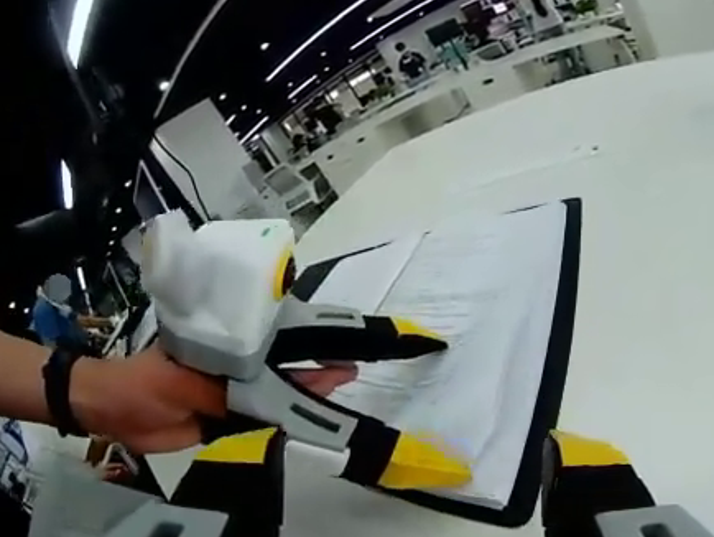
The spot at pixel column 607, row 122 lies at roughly 41.3 centimetres from the camera.
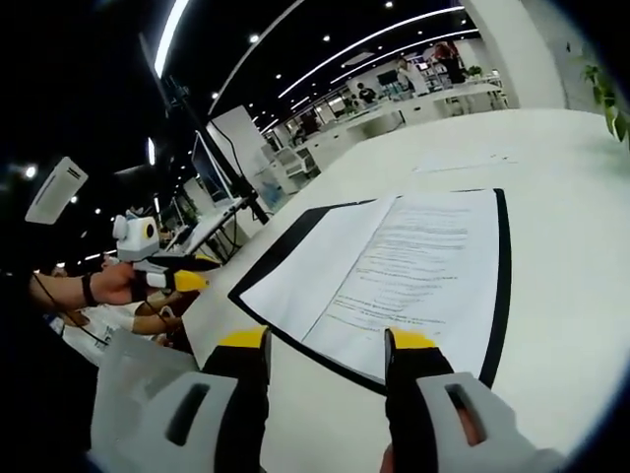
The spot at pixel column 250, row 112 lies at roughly 453.7 centimetres from the camera.
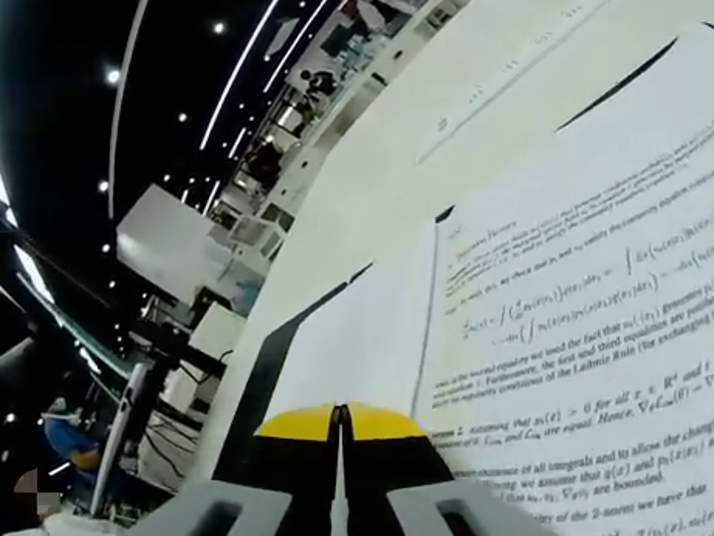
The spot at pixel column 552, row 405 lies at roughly 8.1 centimetres from the camera.
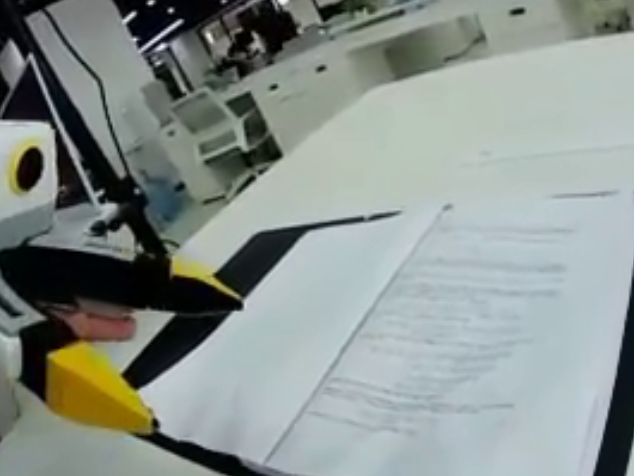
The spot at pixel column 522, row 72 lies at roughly 83.8 centimetres from the camera.
